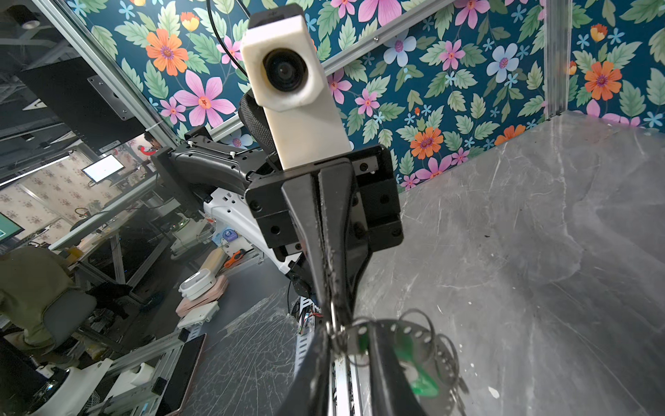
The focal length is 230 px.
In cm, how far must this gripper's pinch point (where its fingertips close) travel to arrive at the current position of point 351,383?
38.6

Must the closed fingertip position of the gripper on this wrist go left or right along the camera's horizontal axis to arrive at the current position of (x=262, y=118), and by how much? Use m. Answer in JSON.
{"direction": "left", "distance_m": 0.077}

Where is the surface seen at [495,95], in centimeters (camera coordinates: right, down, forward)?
(42.8, -28.8, 68.5)

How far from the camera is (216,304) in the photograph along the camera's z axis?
2.257 ft

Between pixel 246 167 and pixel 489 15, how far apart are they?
68.9 cm

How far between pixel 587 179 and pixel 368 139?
503 mm

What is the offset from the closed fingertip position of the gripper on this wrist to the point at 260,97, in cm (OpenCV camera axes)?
(-4.3, -9.8, 2.2)

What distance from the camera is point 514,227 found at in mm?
469

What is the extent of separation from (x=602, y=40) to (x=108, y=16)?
3.597 ft

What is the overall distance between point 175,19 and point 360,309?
2.379 ft

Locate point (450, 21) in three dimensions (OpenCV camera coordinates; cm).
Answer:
(25.2, -42.0, 58.4)

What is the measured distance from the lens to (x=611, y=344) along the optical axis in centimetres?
29.1

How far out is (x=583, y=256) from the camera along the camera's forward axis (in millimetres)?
376

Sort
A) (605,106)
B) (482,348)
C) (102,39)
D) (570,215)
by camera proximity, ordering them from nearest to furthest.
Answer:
(482,348) → (570,215) → (102,39) → (605,106)

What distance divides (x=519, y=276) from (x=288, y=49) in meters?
0.469

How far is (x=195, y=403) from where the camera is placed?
1.641ft

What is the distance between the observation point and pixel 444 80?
65.2 cm

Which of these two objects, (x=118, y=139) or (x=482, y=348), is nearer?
(x=482, y=348)

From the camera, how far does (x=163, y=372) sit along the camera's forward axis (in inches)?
23.73

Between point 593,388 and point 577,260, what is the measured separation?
0.175m

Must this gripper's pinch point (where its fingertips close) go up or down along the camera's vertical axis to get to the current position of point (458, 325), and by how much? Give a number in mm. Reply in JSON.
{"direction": "down", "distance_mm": 144}

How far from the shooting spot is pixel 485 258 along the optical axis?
449 millimetres

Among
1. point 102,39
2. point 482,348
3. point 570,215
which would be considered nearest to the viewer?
point 482,348

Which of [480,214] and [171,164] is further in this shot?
[480,214]

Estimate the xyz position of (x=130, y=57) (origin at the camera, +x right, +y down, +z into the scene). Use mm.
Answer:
(-511, -313, 543)

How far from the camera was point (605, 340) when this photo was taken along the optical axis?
0.296m

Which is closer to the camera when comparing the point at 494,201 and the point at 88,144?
the point at 494,201
